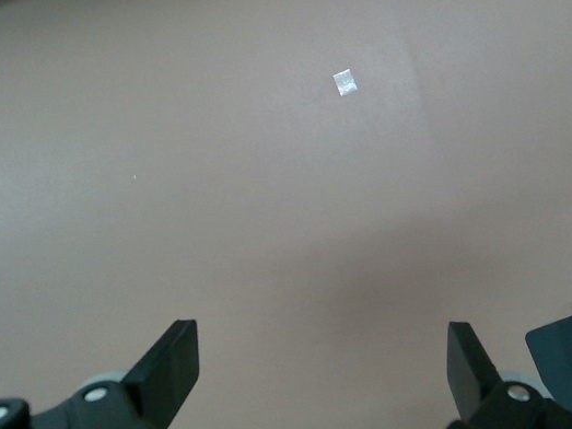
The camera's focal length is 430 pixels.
**Question:** Q: in the gripper's frame, how should the end effector translate to align with the small pale tape square?
**Answer:** The gripper is lined up with the small pale tape square once it moves 3 mm right and 146 mm up.

**Question:** How far forward, along the gripper's axis, is the small pale tape square from the tips of the jaws?
**Answer:** The fingertips would come level with the small pale tape square after a forward move of 421 mm.

